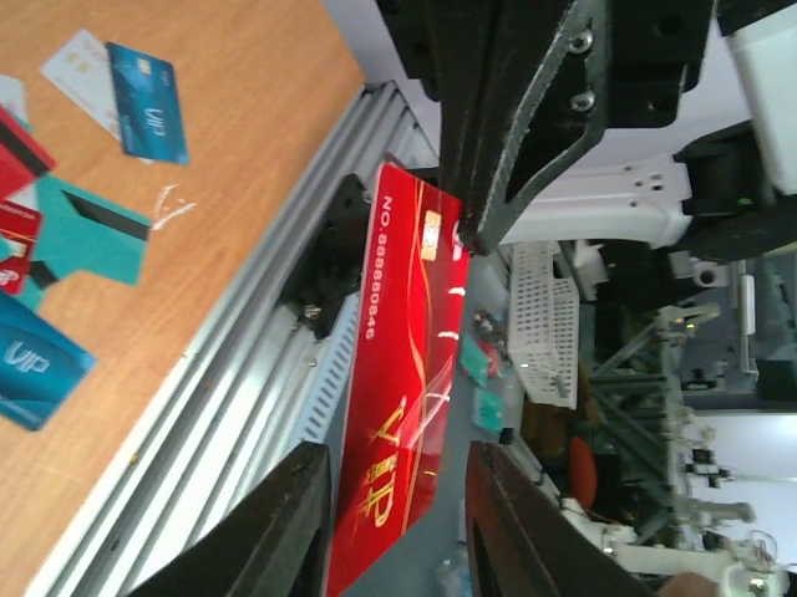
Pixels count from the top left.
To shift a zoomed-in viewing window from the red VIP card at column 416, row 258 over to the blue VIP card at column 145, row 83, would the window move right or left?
left
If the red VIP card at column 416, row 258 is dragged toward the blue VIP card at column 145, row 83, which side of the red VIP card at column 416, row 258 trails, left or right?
right
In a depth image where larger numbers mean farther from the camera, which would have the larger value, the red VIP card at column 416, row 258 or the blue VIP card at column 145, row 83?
the blue VIP card
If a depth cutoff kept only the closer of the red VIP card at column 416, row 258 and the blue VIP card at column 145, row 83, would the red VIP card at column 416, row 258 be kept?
yes
